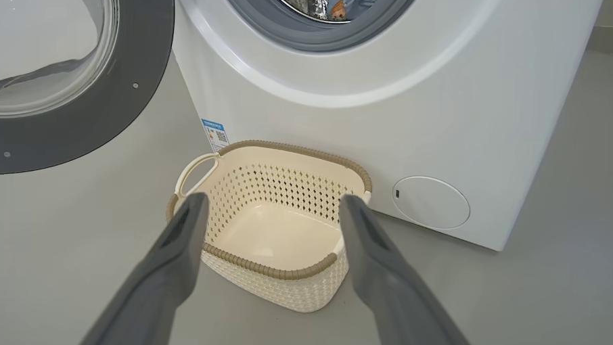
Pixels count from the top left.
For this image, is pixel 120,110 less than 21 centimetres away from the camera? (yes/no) No
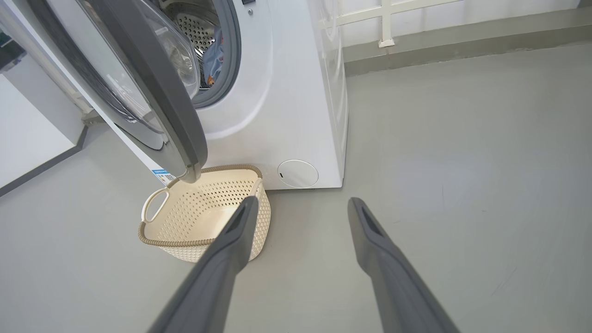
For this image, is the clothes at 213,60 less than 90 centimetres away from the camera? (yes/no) Yes
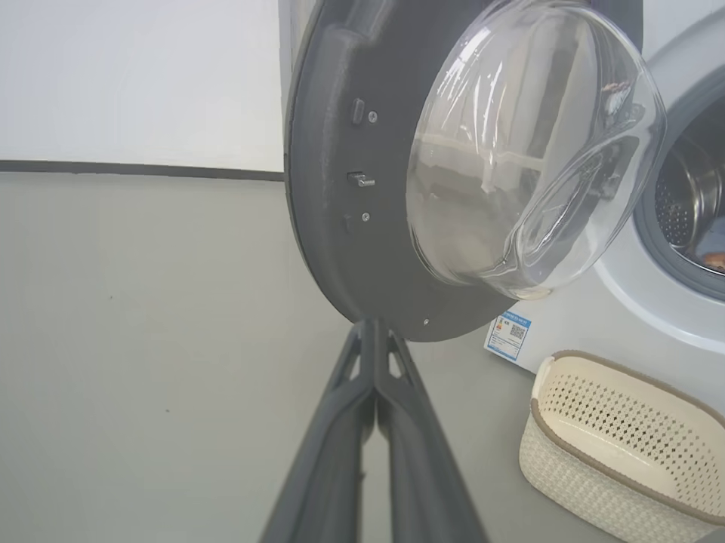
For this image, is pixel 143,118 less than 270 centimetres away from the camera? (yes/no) Yes
